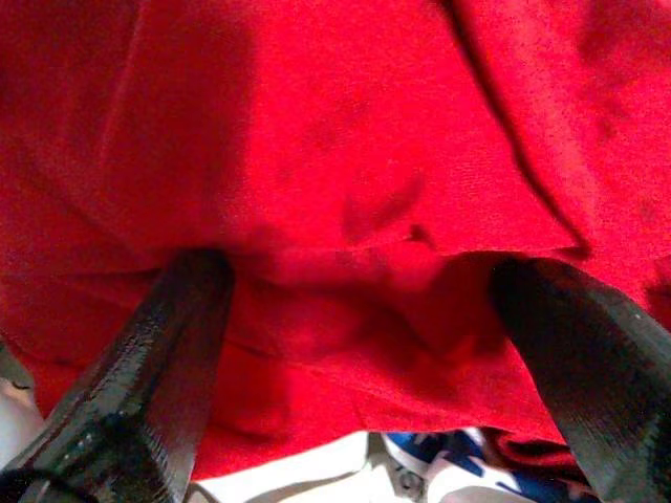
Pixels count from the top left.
Let me know the depth of the red garment at (x=336, y=156). (Unit: inches) Format: JSON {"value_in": 3.0}
What's the distance to the spot at (x=262, y=201) from the camera position (inches)? Format: JSON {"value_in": 3.0}
Can you estimate how far the red garment at (x=336, y=156) is from the spot at (x=157, y=154) (inches)? Format: JSON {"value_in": 1.3}
Checking: how far is the spot at (x=157, y=154) from my camera right now (inches)? Format: JSON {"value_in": 3.1}
Please give distance of the spot at (x=74, y=122) from the spot at (x=254, y=293). (Unit: inches) Format: JSON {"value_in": 2.0}
closer to camera: the spot at (x=452, y=86) or the spot at (x=419, y=294)? Format: JSON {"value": "spot at (x=452, y=86)"}
